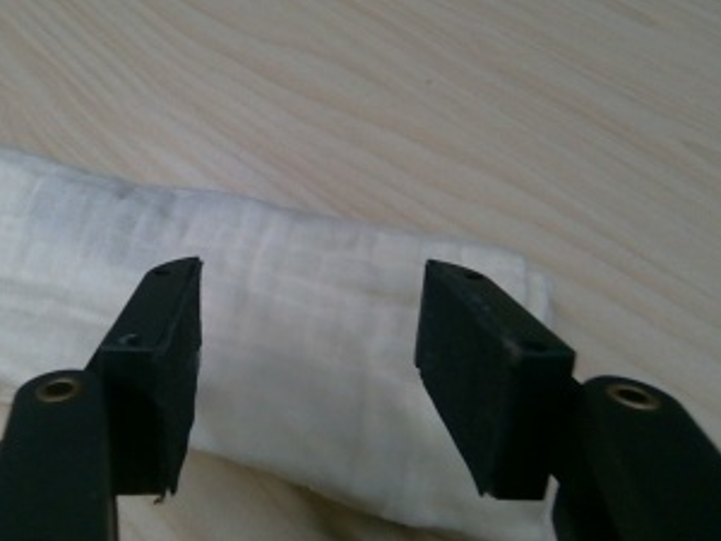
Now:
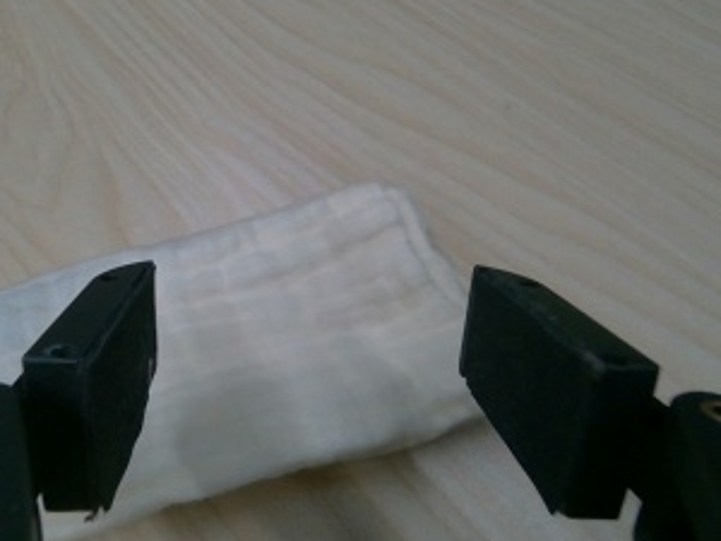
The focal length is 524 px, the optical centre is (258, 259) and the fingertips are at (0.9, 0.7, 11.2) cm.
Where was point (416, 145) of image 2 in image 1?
[340, 124]
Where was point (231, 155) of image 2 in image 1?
[156, 143]
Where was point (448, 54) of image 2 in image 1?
[370, 33]
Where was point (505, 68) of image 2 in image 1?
[426, 45]
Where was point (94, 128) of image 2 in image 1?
[14, 125]
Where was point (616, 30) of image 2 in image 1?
[529, 3]
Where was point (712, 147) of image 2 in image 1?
[620, 112]
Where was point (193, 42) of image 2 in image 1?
[115, 32]
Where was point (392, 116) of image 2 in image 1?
[316, 97]
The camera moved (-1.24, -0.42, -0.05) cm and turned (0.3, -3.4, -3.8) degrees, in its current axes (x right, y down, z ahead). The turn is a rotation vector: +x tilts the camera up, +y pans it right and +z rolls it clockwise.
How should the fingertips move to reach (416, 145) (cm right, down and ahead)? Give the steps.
In image 1: (340, 124)
Lens distortion: small
Without the rotation = (340, 124) rotated by (-0.3, 3.4, 3.8) degrees = (381, 132)
Parallax in x = 381 - 416 = -35 px
Pixels from centre = 381 - 258 = 123 px
Depth = (focal length * move right - pixels from centre * move ahead) / parallax = (524 * (-1.24) - 123 * (-0.05)) / (-35) = (-649.76 - (-6.15)) / (-35) = -643.61 / (-35) = 18.4 cm
Right of the camera = (x - centre x) * depth / focal length = (416 - 258) * 18.4 / 524 = 5.5 cm
Down from the camera = (y - centre y) * depth / focal length = (145 - 259) * 18.4 / 524 = -4.0 cm
Offset = (right, down, depth) - fingertips = (5.5, -4.0, 18.4) - (0.9, 0.7, 11.2) = (4.6, -4.7, 7.2) cm
If I closed now, would that point be between the fingertips? no
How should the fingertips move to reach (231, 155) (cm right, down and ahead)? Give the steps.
In image 1: (156, 143)
Lens distortion: small
Without the rotation = (156, 143) rotated by (-0.3, 3.4, 3.8) degrees = (196, 142)
Parallax in x = 196 - 231 = -35 px
Pixels from centre = 196 - 258 = -62 px
Depth = (focal length * move right - pixels from centre * move ahead) / parallax = (524 * (-1.24) - (-62) * (-0.05)) / (-35) = (-649.76 - 3.1) / (-35) = -652.86 / (-35) = 18.7 cm
Right of the camera = (x - centre x) * depth / focal length = (231 - 258) * 18.7 / 524 = -1.0 cm
Down from the camera = (y - centre y) * depth / focal length = (155 - 259) * 18.7 / 524 = -3.7 cm
Offset = (right, down, depth) - fingertips = (-1.0, -3.7, 18.7) - (0.9, 0.7, 11.2) = (-1.9, -4.4, 7.5) cm
If I closed now, would that point be between the fingertips? no
